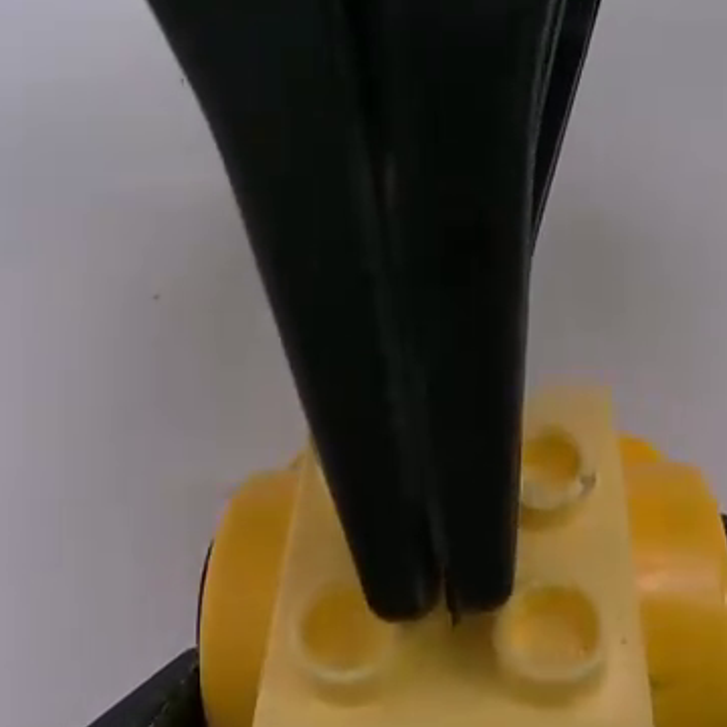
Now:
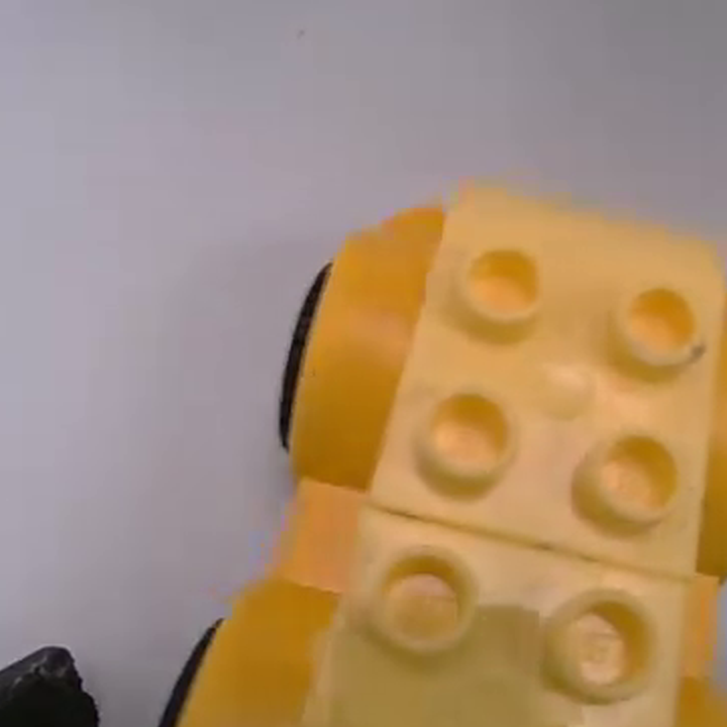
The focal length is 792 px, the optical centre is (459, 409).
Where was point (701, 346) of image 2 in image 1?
moved
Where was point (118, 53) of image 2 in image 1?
out of view
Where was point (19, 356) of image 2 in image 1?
out of view
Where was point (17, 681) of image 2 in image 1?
on the gripper
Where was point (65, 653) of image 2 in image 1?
on the gripper
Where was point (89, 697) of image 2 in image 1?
on the gripper
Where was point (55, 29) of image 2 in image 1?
out of view
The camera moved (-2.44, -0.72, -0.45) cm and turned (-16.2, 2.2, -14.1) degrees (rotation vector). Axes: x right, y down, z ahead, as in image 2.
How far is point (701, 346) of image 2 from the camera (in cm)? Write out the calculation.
Same point in image 1: it moved, so can't triangulate
Depth by eye ≈ 8.1 cm
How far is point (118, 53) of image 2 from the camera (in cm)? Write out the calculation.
Same point in image 1: out of view, so can't triangulate
Depth by eye ≈ 13.8 cm
